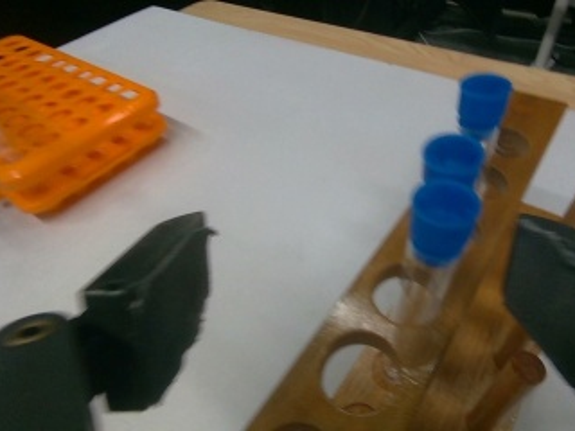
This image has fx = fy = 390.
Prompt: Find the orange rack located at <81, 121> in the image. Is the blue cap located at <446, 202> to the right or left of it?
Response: right

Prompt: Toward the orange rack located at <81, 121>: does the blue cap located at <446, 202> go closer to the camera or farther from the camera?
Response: farther

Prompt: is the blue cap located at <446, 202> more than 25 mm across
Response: no

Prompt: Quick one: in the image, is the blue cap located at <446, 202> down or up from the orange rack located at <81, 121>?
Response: down

